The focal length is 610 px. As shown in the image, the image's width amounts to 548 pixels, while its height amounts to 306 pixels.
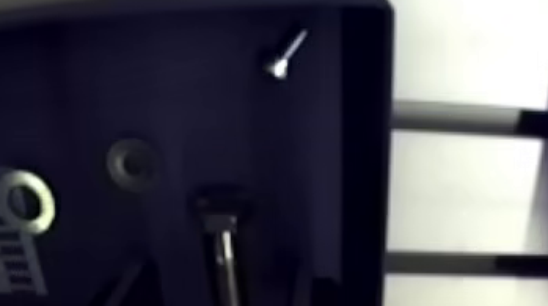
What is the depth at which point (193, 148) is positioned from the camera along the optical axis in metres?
0.176

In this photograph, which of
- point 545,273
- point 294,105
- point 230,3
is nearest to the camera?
point 230,3

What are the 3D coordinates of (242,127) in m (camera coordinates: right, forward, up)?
(-0.009, 0.172, 0.007)

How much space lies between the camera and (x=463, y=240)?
0.184 m

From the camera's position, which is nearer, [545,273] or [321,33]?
[321,33]

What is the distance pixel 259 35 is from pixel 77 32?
53 millimetres

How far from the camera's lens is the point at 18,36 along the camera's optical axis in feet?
0.551

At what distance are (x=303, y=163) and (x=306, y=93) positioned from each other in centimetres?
2.1

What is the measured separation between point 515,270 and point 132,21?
146mm

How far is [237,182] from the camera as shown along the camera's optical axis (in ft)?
0.585

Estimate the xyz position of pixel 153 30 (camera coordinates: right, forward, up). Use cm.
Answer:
(-3.4, 16.4, 3.4)

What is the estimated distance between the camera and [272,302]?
19.1 centimetres

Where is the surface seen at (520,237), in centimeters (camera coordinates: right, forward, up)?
(7.9, 18.1, -2.6)

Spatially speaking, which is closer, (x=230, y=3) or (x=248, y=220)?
(x=230, y=3)

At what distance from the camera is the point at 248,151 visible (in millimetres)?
174

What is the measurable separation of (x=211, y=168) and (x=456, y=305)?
9.4cm

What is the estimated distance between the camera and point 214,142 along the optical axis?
0.174 metres

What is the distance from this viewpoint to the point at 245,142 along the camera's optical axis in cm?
17.3

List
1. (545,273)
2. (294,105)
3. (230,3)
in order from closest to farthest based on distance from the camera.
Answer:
1. (230,3)
2. (294,105)
3. (545,273)

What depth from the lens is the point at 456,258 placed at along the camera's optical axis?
0.194 m

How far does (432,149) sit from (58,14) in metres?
0.112

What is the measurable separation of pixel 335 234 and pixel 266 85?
0.164 ft
